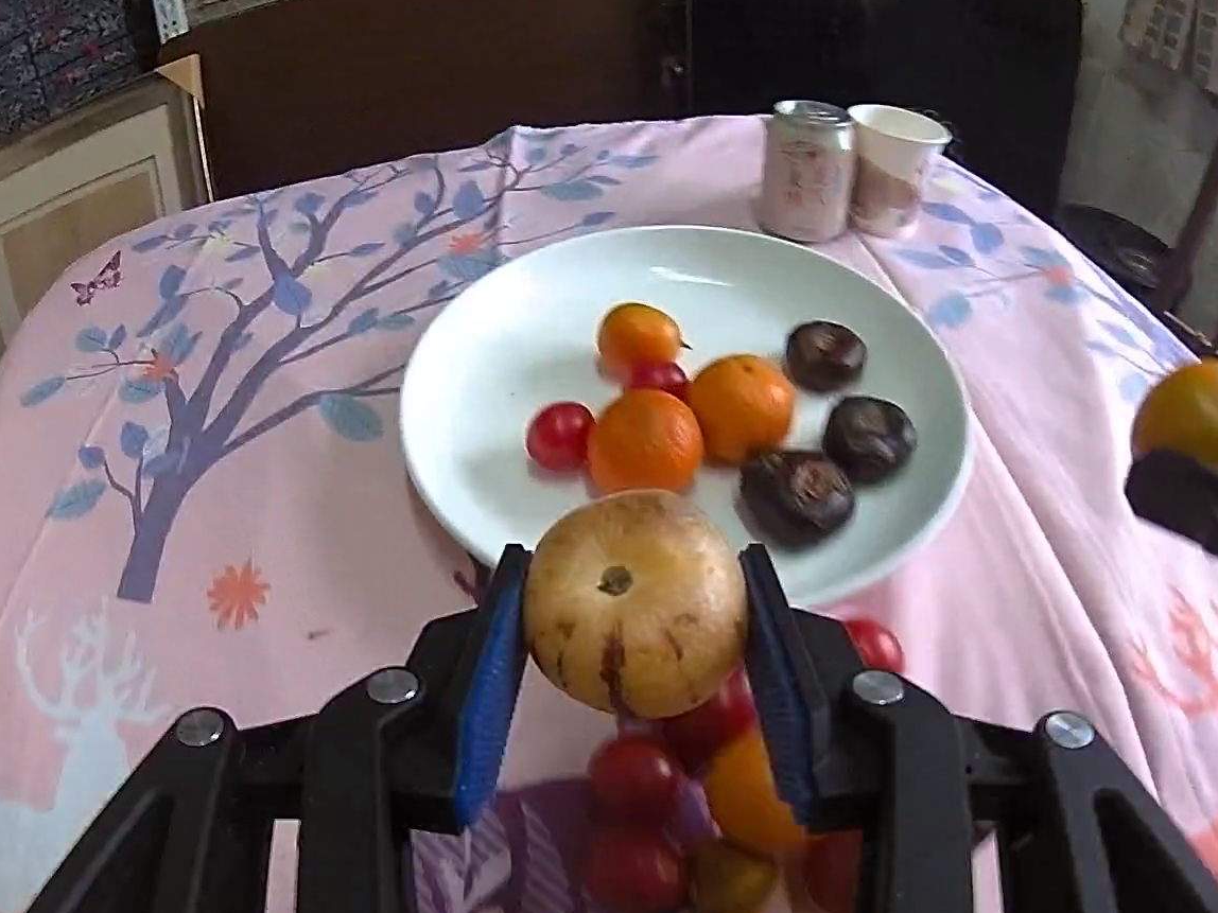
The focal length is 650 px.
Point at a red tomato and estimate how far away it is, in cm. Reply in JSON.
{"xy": [556, 439], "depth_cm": 26.1}
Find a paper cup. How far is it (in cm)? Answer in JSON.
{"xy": [898, 143], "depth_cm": 38.8}
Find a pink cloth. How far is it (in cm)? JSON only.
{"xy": [173, 511], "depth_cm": 26.0}
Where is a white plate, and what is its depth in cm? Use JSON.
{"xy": [509, 349], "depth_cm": 32.8}
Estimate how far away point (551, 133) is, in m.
0.586
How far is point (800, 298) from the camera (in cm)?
35.8
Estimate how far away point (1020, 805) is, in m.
0.058
